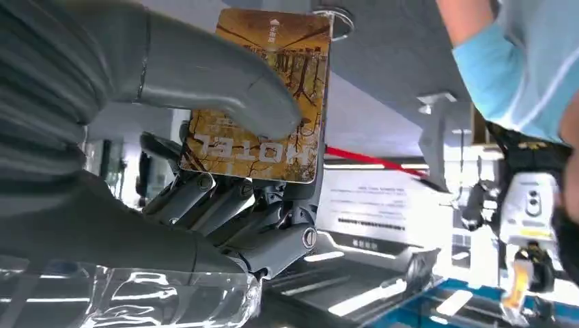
So how far away from us is point <534, 32> in this picture (m)? Round it. -> 0.5 m
What's the camera depth reading for point <425, 30> (m)? Round it. -> 2.0 m
Is point <550, 169> out past 3 m from the camera? (yes/no) -> No
what depth is point <480, 42> at
[m] Round it. -> 0.5 m
Give the depth of point <527, 274> relative to the camera. [m] Round it. -> 1.3 m
Point <547, 260> — depth (m)? Round it. -> 1.4 m
Please tell me the depth of point <527, 264> as seen from the camera. [m] Round it. -> 1.3 m
How far off is point <550, 169> from point <547, 260> (m)? Round it. -> 0.4 m
